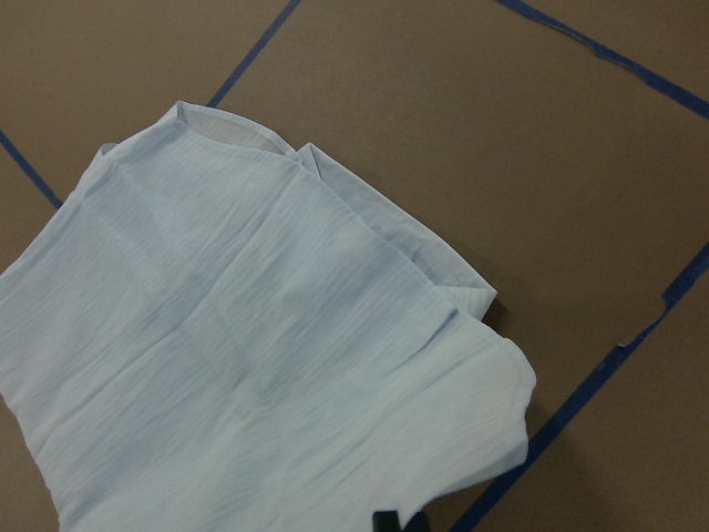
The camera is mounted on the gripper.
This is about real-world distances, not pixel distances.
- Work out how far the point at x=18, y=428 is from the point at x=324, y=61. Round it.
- 17 in
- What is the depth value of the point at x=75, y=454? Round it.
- 17 in
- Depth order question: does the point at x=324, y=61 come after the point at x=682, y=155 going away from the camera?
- Yes
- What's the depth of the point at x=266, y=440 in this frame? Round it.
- 14 in
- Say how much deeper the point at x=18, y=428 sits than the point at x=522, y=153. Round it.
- 4 in
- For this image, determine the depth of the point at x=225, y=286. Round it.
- 16 in
